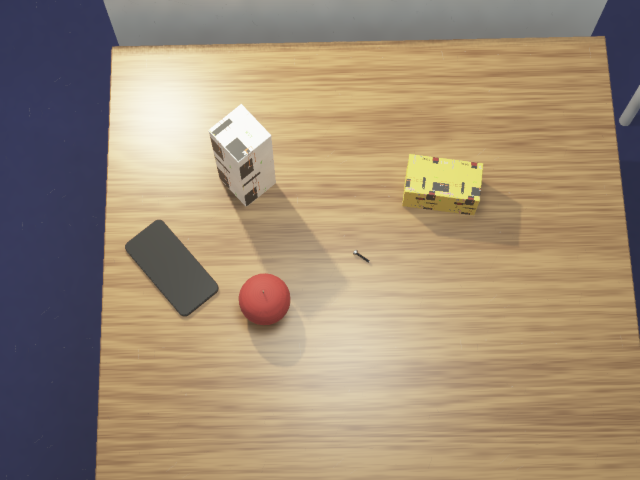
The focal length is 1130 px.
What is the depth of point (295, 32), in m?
2.082
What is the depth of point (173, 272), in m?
1.836
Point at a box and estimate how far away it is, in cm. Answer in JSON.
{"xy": [243, 155], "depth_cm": 169.5}
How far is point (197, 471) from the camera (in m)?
1.744
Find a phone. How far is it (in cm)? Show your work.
Position in the image: (171, 267)
Endpoints: (141, 231), (202, 303)
Span in pixels = sqrt((202 - 141)^2 + (303 - 231)^2) = 94 px
Real span: about 15.9 cm
Depth = focal length * real span / span in pixels = 1130 * 15.9 / 94 = 191.1 cm
